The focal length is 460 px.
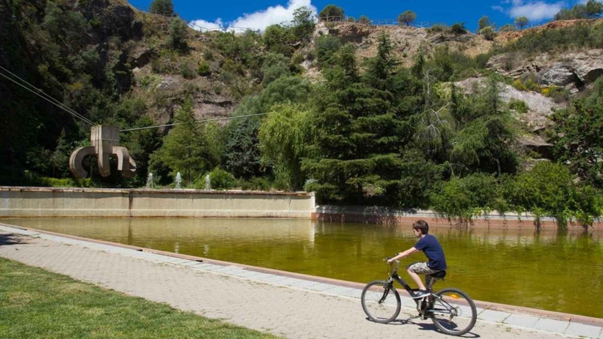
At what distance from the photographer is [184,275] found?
10235 millimetres

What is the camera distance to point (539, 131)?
4098cm

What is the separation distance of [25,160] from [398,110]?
31749mm

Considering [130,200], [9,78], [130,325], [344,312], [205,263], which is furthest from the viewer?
[9,78]

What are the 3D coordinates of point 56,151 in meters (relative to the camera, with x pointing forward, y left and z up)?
(42.51, 21.87, 1.66)

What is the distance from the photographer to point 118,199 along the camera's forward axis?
28.1 metres

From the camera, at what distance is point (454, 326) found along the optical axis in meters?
6.49

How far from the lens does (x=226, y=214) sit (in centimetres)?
3044

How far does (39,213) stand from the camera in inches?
1013

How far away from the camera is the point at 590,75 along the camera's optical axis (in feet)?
166

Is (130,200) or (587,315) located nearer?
(587,315)

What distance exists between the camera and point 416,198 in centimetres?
3000

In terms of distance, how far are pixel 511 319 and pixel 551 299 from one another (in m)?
3.38

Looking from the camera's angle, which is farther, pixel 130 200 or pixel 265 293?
pixel 130 200

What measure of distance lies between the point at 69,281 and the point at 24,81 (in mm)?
38091

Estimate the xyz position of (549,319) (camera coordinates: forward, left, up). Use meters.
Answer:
(7.10, -3.88, -2.35)

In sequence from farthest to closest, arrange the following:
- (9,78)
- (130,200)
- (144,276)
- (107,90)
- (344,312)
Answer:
(107,90)
(9,78)
(130,200)
(144,276)
(344,312)

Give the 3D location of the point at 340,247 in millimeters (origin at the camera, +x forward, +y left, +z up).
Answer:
(17750, -1520, -3001)

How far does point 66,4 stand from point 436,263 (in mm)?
71909

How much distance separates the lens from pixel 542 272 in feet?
42.0

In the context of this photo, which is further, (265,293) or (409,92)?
(409,92)

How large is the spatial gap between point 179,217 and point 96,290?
2112 centimetres

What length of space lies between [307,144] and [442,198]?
10.4 metres
